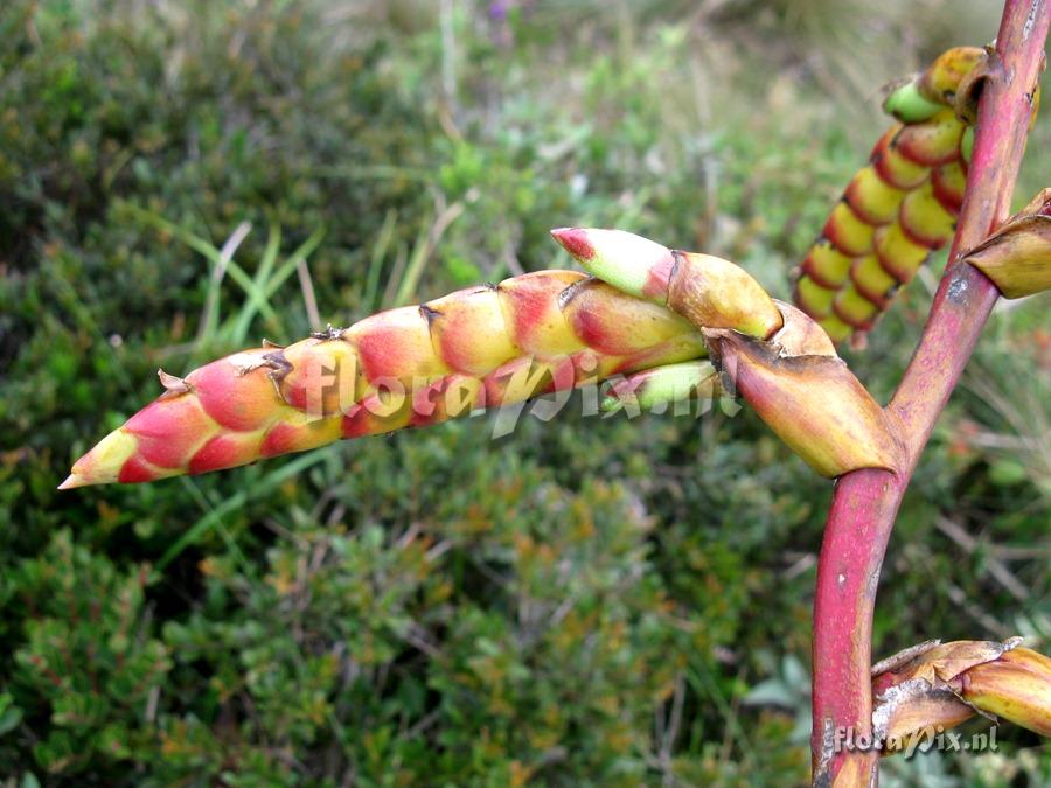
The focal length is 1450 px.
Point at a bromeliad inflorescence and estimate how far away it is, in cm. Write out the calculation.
Location: (896, 201)
Edges: (828, 332), (975, 47)
Size in the image = √((975 − 828)² + (332 − 47)²) = 321 px
Actual size ≈ 9.2 cm
Depth = focal length × actual size ÷ size in the image = 1450 × 9.2 ÷ 321 = 41.6 cm
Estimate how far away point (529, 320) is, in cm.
30.7
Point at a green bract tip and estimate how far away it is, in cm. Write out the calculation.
Location: (662, 386)
Edges: (601, 402), (717, 375)
Size in the image = √((717 − 601)² + (402 − 375)²) = 119 px
Actual size ≈ 2.6 cm
Depth = focal length × actual size ÷ size in the image = 1450 × 2.6 ÷ 119 = 31.7 cm
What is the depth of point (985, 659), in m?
0.30
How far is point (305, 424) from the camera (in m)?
0.30
